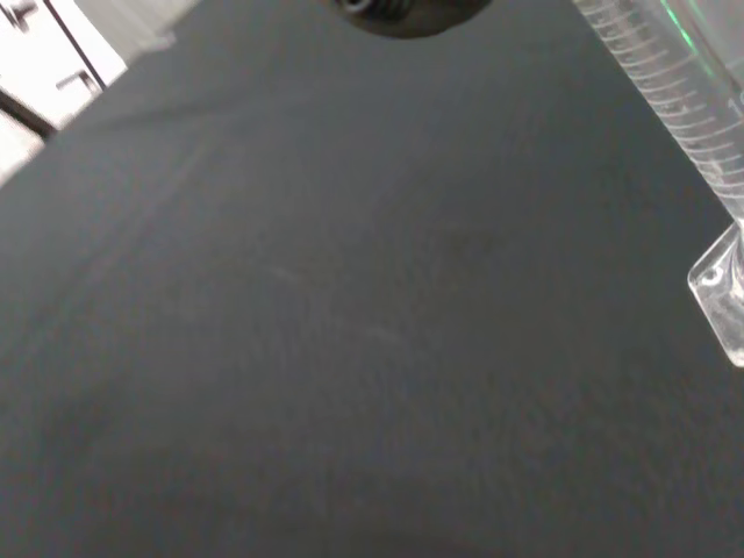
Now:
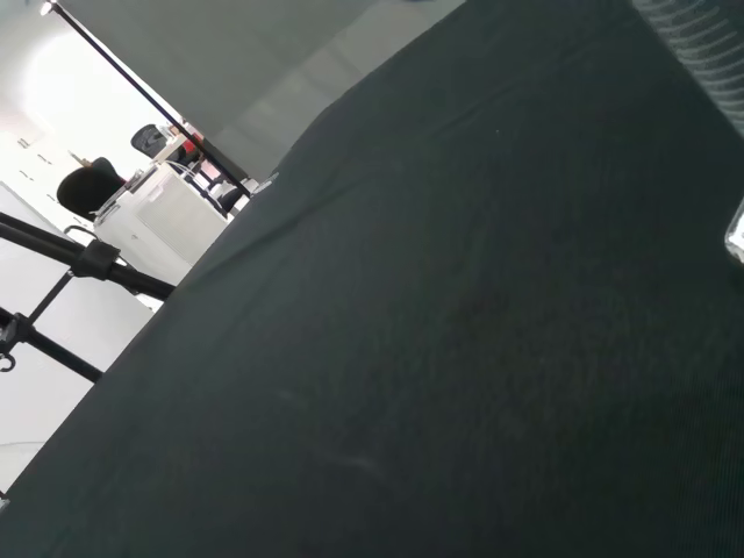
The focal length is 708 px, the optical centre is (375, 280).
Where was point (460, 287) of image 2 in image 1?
[447, 223]
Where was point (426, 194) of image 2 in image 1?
[394, 132]
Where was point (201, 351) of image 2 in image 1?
[143, 211]
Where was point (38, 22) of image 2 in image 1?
out of view
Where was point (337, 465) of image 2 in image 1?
[356, 332]
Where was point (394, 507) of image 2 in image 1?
[419, 365]
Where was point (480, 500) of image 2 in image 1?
[490, 368]
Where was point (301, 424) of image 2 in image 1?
[306, 298]
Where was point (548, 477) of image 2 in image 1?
[539, 361]
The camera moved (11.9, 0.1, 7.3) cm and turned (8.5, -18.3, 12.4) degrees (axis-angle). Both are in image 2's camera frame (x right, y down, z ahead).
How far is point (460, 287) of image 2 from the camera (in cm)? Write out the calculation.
Same point in image 1: (447, 223)
Lens distortion: small
Corrected for the turn = (447, 223) rotated by (-8.5, 18.3, -12.4) degrees = (686, 287)
Disparity in x = 686 - 460 = 226 px
Pixels from centre = 686 - 375 = 311 px
Depth = (focal length * move right - pixels from centre * move ahead) / disparity = (708 * 11.9 - 311 * 7.3) / 226 = (8425.2 - 2270.3) / 226 = 6154.9 / 226 = 27.2 cm
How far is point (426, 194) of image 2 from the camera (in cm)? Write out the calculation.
Same point in image 1: (394, 132)
Lens distortion: small
Corrected for the turn = (394, 132) rotated by (-8.5, 18.3, -12.4) degrees = (603, 208)
Disparity in x = 603 - 426 = 177 px
Pixels from centre = 603 - 375 = 228 px
Depth = (focal length * move right - pixels from centre * move ahead) / disparity = (708 * 11.9 - 228 * 7.3) / 177 = (8425.2 - 1664.4) / 177 = 6760.8 / 177 = 38.2 cm
